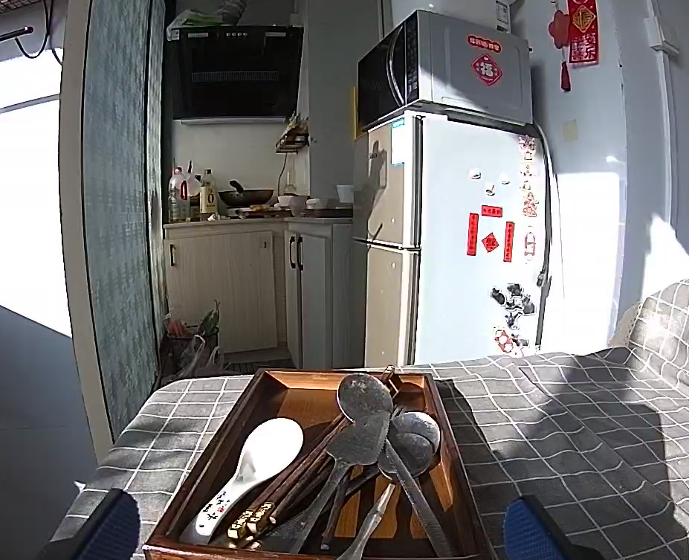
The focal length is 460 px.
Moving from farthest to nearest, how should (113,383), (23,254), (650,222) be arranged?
1. (113,383)
2. (650,222)
3. (23,254)

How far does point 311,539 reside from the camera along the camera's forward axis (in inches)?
8.59

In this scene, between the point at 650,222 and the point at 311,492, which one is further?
the point at 650,222

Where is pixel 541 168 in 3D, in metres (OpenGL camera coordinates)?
(0.492, 0.297, -1.059)

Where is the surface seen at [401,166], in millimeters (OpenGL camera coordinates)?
(127, 255, -991)

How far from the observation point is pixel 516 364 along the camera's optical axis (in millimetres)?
532

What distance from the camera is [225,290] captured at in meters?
2.176

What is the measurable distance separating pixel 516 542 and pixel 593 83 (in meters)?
1.151

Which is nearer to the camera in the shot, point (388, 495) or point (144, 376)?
point (388, 495)

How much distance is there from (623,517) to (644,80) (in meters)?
1.041

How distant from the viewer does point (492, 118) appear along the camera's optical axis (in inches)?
39.83

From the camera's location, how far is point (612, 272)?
3.038 ft

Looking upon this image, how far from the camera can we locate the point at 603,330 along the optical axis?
0.960 m

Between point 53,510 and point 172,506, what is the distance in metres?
0.655

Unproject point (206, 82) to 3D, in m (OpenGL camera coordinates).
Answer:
(-0.757, 1.163, -2.371)

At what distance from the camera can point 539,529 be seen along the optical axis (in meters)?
0.082

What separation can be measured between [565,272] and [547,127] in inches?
15.58

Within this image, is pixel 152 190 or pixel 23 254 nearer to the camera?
pixel 23 254

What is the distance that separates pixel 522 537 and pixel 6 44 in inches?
32.97

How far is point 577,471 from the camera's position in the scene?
300mm

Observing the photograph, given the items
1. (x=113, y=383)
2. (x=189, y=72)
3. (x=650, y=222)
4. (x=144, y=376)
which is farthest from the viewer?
(x=189, y=72)

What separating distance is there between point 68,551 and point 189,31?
2.594 m

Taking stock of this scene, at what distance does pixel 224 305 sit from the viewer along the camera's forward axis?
85.82 inches
